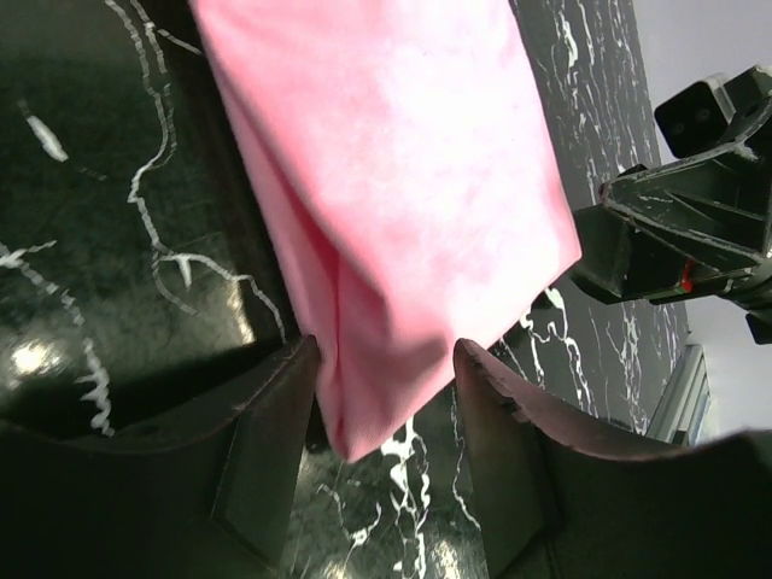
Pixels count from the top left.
tool tip to the pink cloth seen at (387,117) along axis - 6.0 centimetres
